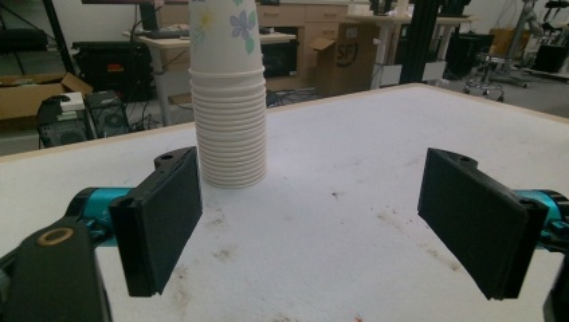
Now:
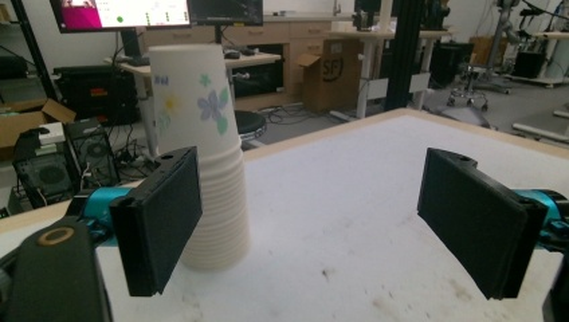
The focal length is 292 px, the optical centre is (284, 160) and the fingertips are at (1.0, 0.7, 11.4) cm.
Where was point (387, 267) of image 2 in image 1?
[392, 193]
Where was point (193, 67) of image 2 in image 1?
out of view
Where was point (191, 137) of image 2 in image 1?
[222, 54]
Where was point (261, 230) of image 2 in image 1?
[276, 162]
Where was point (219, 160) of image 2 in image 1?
[243, 78]
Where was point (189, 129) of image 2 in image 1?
[221, 45]
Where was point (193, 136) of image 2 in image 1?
[224, 53]
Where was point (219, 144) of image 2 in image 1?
[245, 63]
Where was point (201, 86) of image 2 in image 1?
[234, 4]
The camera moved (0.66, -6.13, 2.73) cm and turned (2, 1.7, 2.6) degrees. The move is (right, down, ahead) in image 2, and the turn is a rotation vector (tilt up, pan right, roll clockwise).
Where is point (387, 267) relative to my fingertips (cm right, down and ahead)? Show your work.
In image 1: (392, 193)
Lens distortion: small
With the camera's turn undone = (392, 193) rotated by (-2, -1.7, -2.6) degrees = (384, 198)
Shift in y = 198 − 267 = -69 px
Pixels from centre = 198 − 160 = 38 px
Depth = (focal length × move down − pixels from centre × move ahead) ÷ shift = (292 × (-6.13) − 38 × 2.73) ÷ (-69) = (-1789.96 − 103.74) ÷ (-69) = -1893.7 ÷ (-69) = 27.4 cm
Right of the camera = (x − centre x) × depth ÷ focal length = (387 − 284) × 27.4 ÷ 292 = 9.7 cm
Down from the camera = (y − centre y) × depth ÷ focal length = (267 − 160) × 27.4 ÷ 292 = 10.0 cm
From the fingertips = (right, down, depth) − fingertips = (9.7, 10.0, 27.4) − (1.0, 0.7, 11.4) = (8.7, 9.3, 16.0) cm
Would closing now pinch that exact spot? no
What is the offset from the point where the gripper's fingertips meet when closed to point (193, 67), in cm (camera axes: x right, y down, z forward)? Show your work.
In image 1: out of view, so can't triangulate
Depth ≈ 19.9 cm
Right of the camera = (x − centre x) × depth ÷ focal length = (193 − 284) × 19.9 ÷ 292 = -6.2 cm
Down from the camera = (y − centre y) × depth ÷ focal length = (67 − 160) × 19.9 ÷ 292 = -6.3 cm
From the fingertips = (right, down, depth) − fingertips = (-6.2, -6.3, 19.9) − (1.0, 0.7, 11.4) = (-7.2, -7.0, 8.5) cm
Would closing now pinch that exact spot? no
